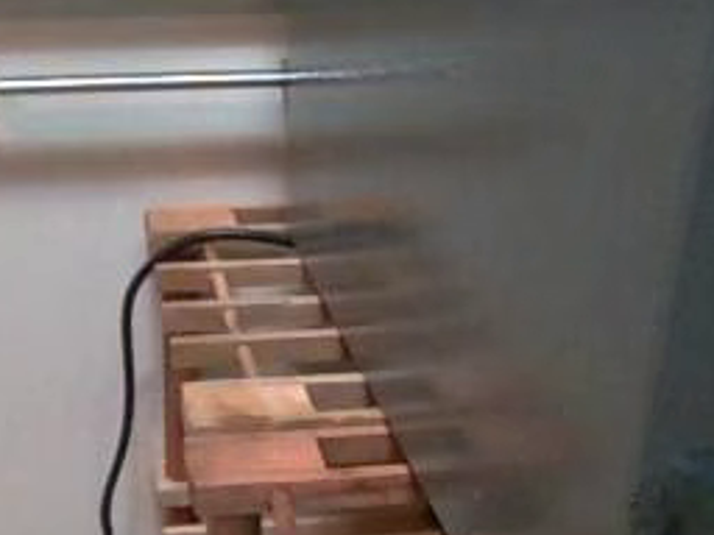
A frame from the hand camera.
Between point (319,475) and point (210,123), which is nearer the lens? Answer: point (319,475)
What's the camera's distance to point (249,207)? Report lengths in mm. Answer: 661
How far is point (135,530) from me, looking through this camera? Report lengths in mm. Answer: 743
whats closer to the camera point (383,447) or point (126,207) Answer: point (383,447)
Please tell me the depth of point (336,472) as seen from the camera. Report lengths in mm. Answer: 429
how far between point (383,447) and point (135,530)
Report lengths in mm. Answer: 345
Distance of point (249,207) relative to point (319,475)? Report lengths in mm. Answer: 267
